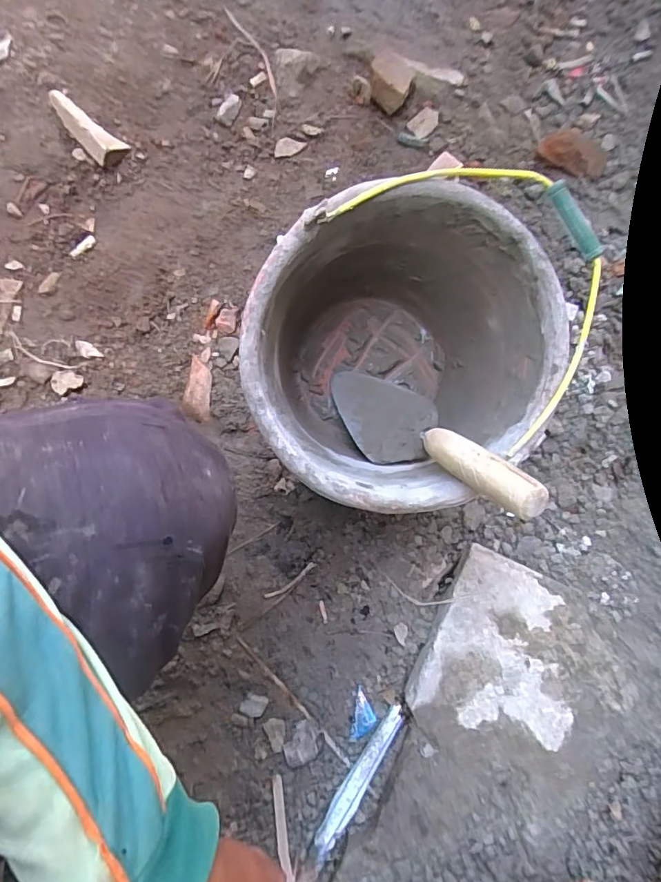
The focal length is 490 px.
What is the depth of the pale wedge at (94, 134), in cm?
68.4
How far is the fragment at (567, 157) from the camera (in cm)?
66.2
